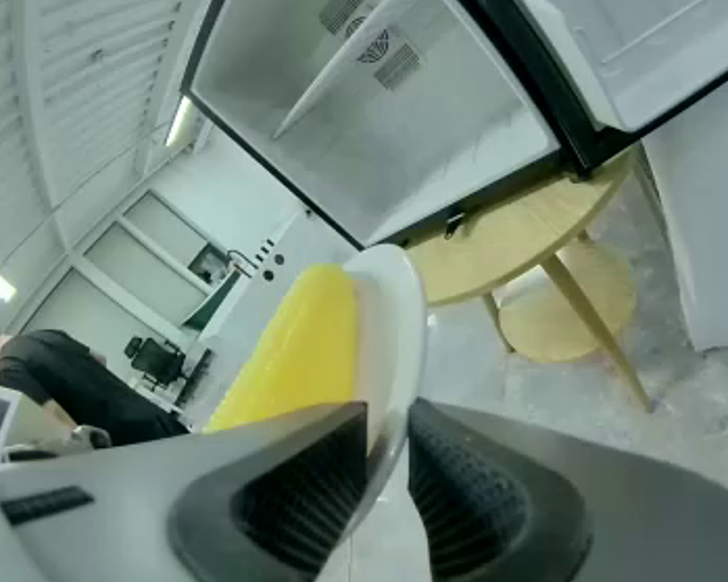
Of the point at 528,167 and the point at 138,224, the more distant from the viewpoint is the point at 138,224.
In the comparison between the point at 530,67 and the point at 422,99, the closer to the camera is the point at 530,67.
Along the camera's viewing axis, the point at 188,407 is 406 cm out.
The photo places the point at 142,336 at a depth of 423 cm.
